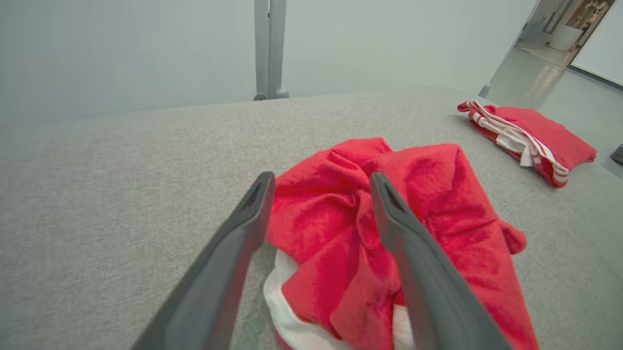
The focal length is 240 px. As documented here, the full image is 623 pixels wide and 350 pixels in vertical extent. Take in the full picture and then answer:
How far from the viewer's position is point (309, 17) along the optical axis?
1.913 feet

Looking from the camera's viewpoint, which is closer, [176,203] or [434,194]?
[434,194]

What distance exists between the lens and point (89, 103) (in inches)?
19.53

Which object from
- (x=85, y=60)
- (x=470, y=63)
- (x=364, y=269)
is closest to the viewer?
(x=364, y=269)

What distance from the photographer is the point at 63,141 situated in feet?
0.76

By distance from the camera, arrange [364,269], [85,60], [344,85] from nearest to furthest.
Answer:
[364,269] → [85,60] → [344,85]

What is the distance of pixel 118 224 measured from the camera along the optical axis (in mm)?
169

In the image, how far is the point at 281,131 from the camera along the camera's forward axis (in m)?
0.29

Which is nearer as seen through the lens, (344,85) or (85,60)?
(85,60)

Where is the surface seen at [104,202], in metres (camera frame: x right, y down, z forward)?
(-0.162, 0.028, 0.181)

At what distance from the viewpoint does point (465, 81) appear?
3.256 ft

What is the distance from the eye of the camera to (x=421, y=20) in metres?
0.71

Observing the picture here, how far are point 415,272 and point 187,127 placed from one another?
0.28 metres

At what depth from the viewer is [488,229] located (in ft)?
0.42

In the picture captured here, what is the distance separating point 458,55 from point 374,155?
3.184ft

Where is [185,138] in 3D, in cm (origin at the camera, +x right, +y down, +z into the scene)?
(-13.6, -3.1, 25.5)

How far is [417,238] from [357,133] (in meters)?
0.24

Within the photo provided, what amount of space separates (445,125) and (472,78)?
0.86 metres

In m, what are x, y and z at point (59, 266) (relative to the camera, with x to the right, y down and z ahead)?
(-0.161, 0.064, 0.142)

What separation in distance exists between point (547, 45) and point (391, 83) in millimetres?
5019

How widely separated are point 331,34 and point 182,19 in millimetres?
359

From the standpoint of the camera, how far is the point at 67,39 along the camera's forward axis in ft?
1.36

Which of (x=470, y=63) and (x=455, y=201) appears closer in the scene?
(x=455, y=201)
